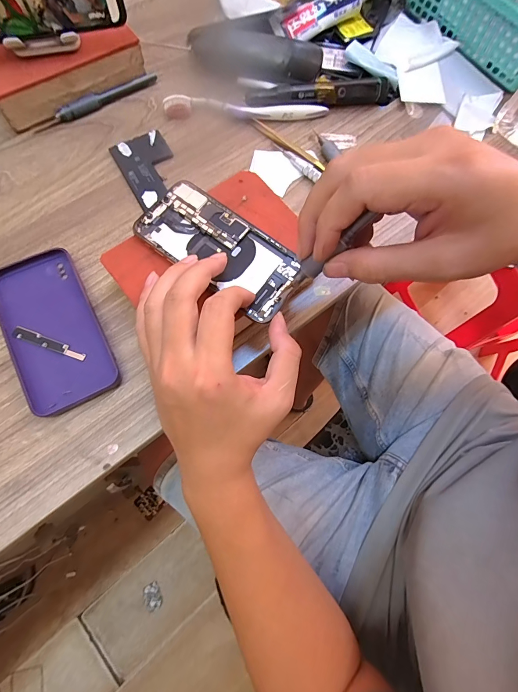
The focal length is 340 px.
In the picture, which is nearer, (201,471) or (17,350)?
(201,471)

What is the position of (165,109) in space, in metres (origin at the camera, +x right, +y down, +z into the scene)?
(-0.103, -0.261, 0.370)

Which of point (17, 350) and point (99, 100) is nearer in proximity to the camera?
point (17, 350)

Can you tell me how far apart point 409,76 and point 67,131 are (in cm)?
39.7

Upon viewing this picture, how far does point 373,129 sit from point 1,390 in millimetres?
463

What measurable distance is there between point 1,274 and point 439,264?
13.84 inches

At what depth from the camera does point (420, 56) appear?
1.316 feet

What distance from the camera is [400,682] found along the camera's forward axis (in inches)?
12.93

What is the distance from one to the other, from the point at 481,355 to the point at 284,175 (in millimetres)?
1014

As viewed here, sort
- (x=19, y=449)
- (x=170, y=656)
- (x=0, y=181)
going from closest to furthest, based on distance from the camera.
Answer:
(x=19, y=449), (x=0, y=181), (x=170, y=656)

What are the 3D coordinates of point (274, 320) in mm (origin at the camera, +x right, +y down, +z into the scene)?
(12, -19, 259)

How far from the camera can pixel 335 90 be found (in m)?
0.37

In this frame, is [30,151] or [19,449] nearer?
[19,449]

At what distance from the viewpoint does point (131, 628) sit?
0.84 metres

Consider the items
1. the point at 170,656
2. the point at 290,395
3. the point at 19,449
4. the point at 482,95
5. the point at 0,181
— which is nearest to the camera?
the point at 290,395

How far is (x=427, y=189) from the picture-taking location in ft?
0.56

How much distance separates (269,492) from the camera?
42.0 centimetres

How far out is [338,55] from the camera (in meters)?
0.41

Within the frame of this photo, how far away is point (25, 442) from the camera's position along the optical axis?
270 millimetres

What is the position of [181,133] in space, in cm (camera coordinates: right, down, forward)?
(-8.6, -23.4, 37.1)

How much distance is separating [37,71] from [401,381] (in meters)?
0.55

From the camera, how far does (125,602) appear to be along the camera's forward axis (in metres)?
0.85

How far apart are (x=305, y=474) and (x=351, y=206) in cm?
35.7
